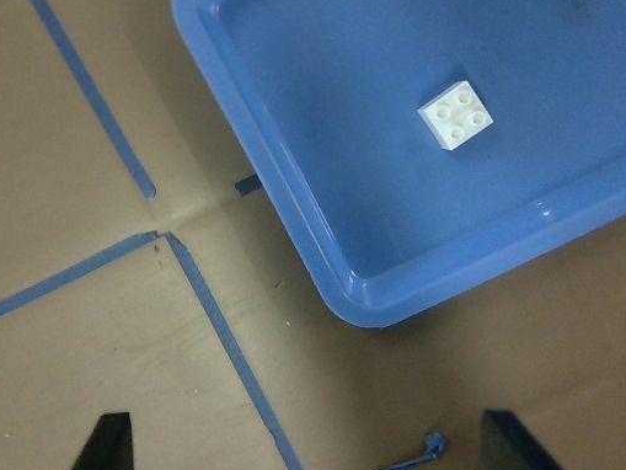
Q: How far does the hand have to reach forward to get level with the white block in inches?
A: About 8in.
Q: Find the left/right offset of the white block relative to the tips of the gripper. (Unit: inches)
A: Looks like 4in to the right.
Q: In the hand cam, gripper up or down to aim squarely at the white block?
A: Should be up.
